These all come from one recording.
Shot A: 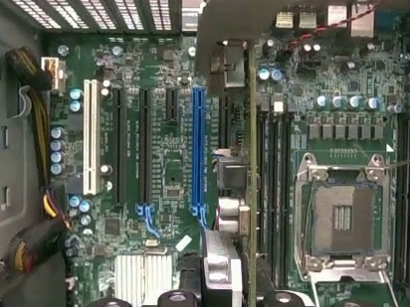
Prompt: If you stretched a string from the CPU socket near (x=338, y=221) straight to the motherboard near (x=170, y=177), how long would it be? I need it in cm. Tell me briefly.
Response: roughly 13.8 cm

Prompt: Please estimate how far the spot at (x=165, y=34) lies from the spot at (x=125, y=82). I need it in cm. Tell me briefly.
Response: Around 4.9 cm.

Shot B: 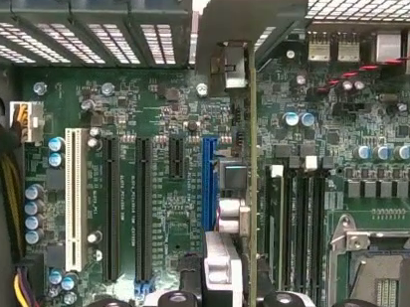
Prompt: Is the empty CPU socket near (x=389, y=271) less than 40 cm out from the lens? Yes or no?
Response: yes

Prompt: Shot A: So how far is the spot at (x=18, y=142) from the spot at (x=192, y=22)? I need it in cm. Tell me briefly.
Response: 14.7 cm

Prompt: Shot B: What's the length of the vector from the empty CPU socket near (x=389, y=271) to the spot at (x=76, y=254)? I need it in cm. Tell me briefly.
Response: Roughly 19.6 cm.

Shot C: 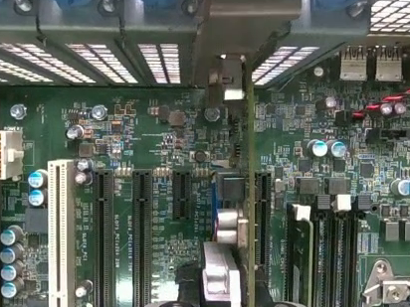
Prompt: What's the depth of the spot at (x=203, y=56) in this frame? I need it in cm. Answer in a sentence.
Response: The spot at (x=203, y=56) sits about 11.6 cm away.

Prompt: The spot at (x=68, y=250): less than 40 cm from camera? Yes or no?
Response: yes

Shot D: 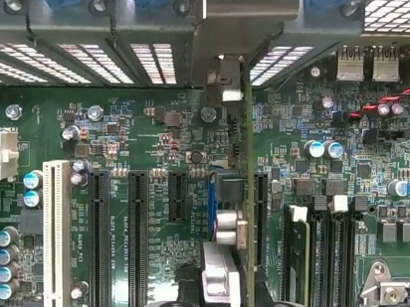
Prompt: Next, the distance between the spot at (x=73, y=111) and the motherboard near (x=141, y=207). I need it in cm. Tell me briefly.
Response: Just about 6.1 cm.

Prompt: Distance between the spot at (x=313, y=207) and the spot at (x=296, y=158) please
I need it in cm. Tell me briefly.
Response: 2.9 cm or so.

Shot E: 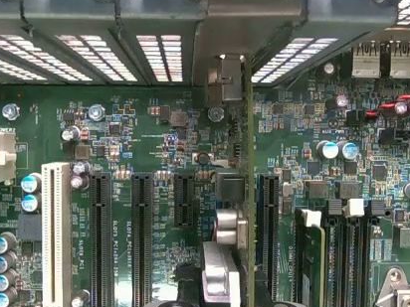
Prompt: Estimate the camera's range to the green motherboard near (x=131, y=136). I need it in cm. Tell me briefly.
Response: 19.2 cm from the camera.

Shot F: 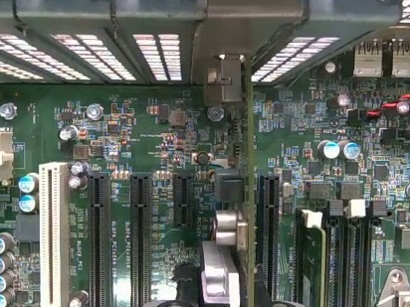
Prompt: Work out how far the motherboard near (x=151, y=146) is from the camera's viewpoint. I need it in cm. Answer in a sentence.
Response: I'd estimate 19.1 cm.

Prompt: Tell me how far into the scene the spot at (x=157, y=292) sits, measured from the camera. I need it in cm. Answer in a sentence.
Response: It's roughly 19.3 cm from the lens.

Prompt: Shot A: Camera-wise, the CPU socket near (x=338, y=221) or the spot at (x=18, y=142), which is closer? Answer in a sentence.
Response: The spot at (x=18, y=142) is closer to the camera.

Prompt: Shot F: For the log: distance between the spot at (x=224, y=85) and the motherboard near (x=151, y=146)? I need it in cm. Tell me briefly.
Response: Around 8.5 cm, point to point.

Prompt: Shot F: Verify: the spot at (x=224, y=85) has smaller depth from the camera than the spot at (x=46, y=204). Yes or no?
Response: yes

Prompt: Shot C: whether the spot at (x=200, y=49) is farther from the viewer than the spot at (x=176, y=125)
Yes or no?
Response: no

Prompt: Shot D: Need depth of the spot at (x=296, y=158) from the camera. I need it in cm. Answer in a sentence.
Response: The camera is 20.7 cm from the spot at (x=296, y=158).

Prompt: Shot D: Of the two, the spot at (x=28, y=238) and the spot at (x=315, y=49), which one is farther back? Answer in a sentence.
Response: The spot at (x=28, y=238) is more distant.

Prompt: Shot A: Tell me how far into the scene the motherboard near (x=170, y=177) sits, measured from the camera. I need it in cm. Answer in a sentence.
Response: It's 30.6 cm away.

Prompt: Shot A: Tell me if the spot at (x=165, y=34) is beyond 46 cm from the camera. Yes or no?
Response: no

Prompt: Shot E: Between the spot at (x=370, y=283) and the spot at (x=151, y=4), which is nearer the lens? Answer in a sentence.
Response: The nearer one is the spot at (x=151, y=4).

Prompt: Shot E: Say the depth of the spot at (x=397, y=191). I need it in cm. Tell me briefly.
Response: About 19.9 cm from the camera.

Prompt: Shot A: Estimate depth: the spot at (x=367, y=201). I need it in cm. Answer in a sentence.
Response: The spot at (x=367, y=201) sits about 31.3 cm away.

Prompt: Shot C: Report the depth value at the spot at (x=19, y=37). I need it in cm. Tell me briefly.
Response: Maybe 10.1 cm.

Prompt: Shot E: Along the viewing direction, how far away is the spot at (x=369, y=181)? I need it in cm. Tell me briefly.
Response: Approximately 19.8 cm.

